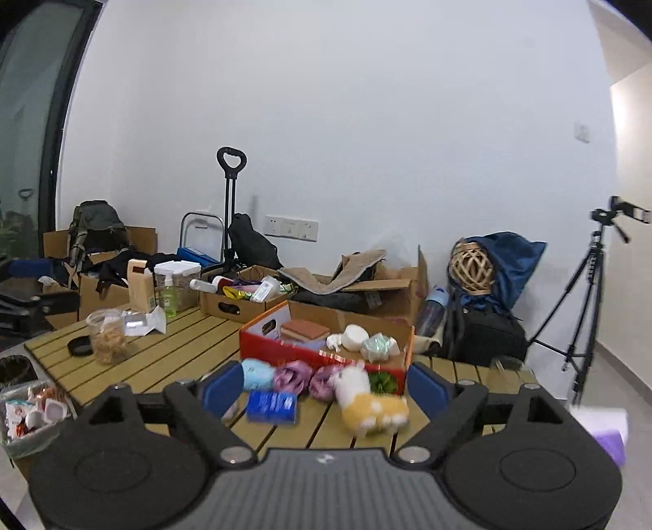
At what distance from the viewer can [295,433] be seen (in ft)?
1.353

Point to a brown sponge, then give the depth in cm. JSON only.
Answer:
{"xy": [306, 328], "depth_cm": 70.7}

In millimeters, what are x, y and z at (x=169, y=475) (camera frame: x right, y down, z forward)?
(-30, 35, 45)

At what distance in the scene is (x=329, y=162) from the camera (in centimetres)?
120.1

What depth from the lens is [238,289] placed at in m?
0.816

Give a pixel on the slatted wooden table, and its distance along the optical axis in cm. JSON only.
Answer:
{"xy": [171, 355], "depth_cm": 56.8}

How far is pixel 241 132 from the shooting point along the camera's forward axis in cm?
126.5

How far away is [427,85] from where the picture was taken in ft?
3.281

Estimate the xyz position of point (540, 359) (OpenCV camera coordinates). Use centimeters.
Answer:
(98.3, 30.0, 112.6)

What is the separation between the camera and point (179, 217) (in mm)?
1463

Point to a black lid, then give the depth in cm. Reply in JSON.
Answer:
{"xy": [80, 347], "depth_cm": 49.1}

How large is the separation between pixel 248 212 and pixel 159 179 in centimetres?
64.3

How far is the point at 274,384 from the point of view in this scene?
0.475 meters

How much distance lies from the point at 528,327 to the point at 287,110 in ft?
4.732

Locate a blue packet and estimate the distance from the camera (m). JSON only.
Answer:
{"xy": [272, 404], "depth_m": 0.433}

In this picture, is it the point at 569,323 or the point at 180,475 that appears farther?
the point at 569,323

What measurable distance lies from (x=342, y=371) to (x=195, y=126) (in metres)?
1.491

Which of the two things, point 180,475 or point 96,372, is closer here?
point 180,475

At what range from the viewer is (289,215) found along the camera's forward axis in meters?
1.308

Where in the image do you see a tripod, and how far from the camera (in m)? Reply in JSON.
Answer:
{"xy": [587, 302], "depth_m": 0.781}

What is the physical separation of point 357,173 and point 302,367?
0.938 meters

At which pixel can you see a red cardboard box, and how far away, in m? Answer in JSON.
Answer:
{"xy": [285, 347], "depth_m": 0.541}

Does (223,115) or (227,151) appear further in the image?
(223,115)
